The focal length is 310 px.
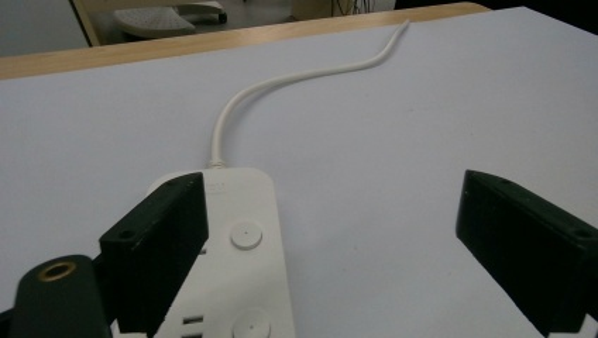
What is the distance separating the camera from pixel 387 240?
18.6 centimetres

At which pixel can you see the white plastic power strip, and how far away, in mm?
(234, 259), 137 mm

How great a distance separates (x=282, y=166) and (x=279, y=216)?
4.3cm

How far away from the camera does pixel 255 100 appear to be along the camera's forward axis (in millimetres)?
277

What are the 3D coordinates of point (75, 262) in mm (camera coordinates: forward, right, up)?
(61, -45, -19)

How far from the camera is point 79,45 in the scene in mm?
1130

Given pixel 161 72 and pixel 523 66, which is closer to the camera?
pixel 161 72

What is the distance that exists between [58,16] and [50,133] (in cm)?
115.5

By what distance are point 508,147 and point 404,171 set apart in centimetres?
10.6

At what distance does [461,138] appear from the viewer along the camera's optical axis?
0.860ft

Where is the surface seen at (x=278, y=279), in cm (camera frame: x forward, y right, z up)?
(13.2, -0.9, -4.8)

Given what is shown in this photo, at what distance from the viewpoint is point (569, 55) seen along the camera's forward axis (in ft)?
1.330

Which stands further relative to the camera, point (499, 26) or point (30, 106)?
point (499, 26)

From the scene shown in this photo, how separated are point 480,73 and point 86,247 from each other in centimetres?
40.2

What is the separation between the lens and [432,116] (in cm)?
28.2

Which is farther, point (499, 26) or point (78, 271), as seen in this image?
point (499, 26)

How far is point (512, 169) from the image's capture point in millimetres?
240

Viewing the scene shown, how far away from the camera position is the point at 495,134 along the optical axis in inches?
10.64
